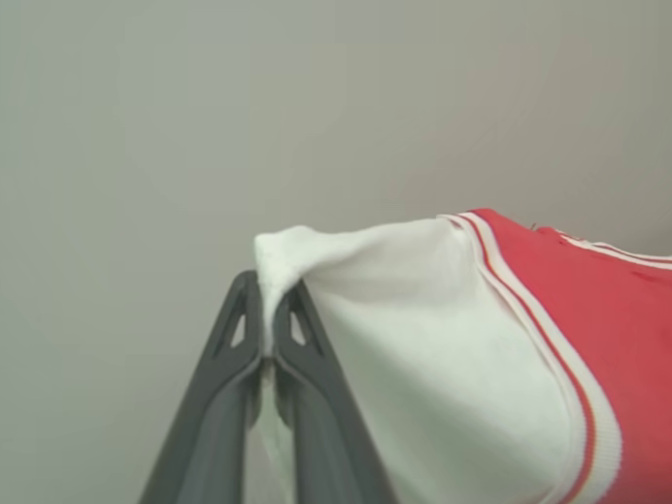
Prompt: what's the real distance the point at (x=41, y=487) to the point at (x=15, y=416)
Response: Between the point at (x=41, y=487) and the point at (x=15, y=416), the distance is 3.2 in.

Prompt: Of the two, the point at (x=300, y=151) and the point at (x=41, y=487), which one is farther back?
Response: Between the point at (x=300, y=151) and the point at (x=41, y=487), the one lying at greater depth is the point at (x=41, y=487).

Prompt: Tell me if the point at (x=71, y=183) is nearer to the camera than 8 in.
Response: No

